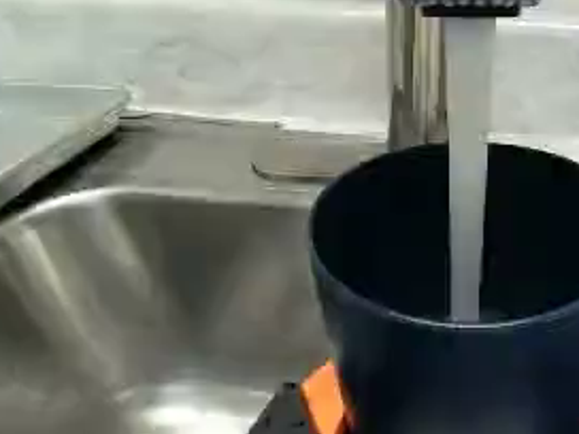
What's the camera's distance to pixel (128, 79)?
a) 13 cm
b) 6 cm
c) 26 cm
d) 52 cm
d
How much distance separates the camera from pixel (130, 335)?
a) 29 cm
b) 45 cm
b
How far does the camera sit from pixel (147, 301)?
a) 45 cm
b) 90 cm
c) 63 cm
a
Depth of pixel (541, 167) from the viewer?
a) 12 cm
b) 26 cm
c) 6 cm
a
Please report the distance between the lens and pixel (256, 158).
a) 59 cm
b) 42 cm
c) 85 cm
b
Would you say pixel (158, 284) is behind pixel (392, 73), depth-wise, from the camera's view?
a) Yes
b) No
a
